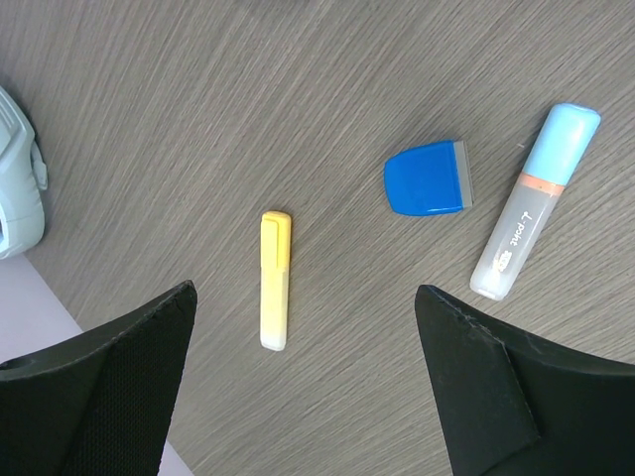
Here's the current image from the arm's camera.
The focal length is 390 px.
the yellow marker at (276, 222) - width (cm) = 2
